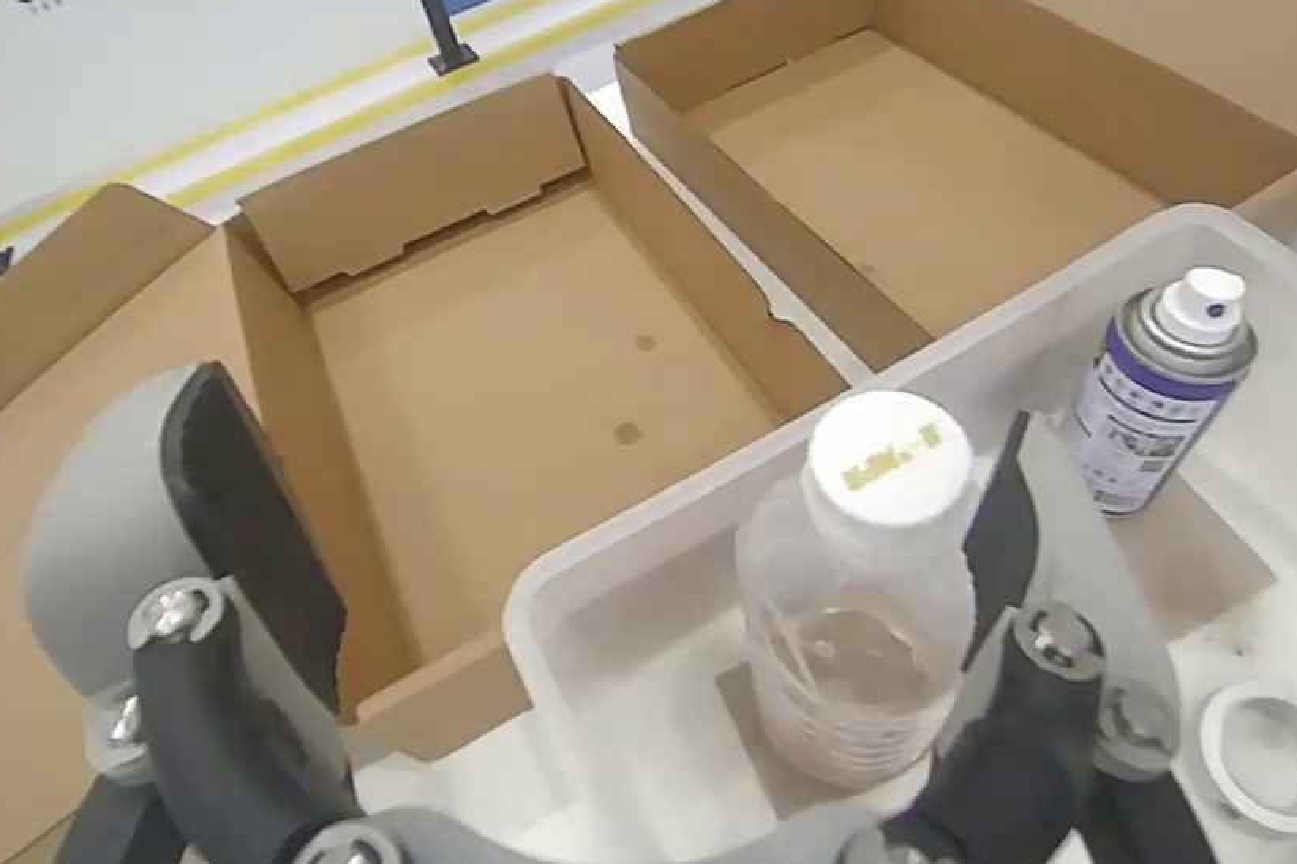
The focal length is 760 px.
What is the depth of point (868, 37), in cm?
54.5
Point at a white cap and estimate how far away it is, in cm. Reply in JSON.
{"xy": [890, 462], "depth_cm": 13.7}
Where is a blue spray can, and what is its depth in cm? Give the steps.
Position in the image: (1161, 390)
Edges: (1101, 342), (1211, 422)
Size in pixels = √((1211 - 1101)² + (422 - 342)²) = 136 px
Physical size ≈ 4.4 cm
Distance = focal length · physical size / size in pixels = 760 · 4.4 / 136 = 24.6 cm
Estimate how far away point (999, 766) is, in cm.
7.2
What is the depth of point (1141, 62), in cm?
38.5
